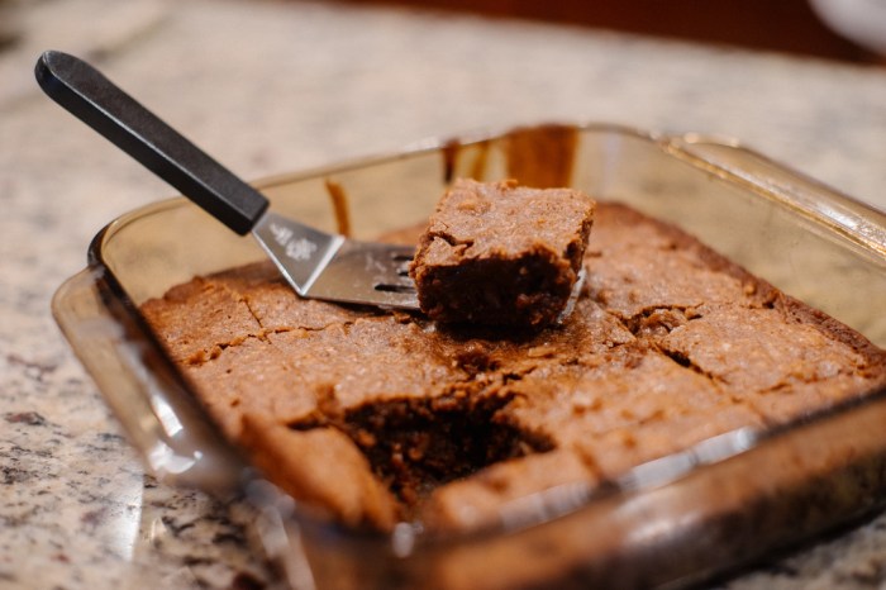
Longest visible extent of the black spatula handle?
Roughly 0.104 meters at its longest.
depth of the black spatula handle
Its depth is about 0.463 meters.
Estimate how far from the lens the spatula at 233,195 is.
The depth is 0.486 meters.
